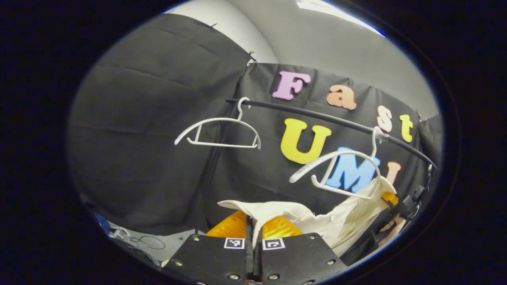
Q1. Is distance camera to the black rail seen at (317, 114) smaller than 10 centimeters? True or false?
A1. False.

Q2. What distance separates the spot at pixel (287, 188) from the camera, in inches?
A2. 32.0 inches.

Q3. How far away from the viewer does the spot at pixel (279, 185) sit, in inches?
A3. 32.9 inches.

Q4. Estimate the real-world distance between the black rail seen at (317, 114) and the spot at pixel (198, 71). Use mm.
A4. 914 millimeters.

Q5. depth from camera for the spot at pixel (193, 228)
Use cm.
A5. 99.3 centimeters.

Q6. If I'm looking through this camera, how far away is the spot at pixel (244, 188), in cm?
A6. 90.6 centimeters.

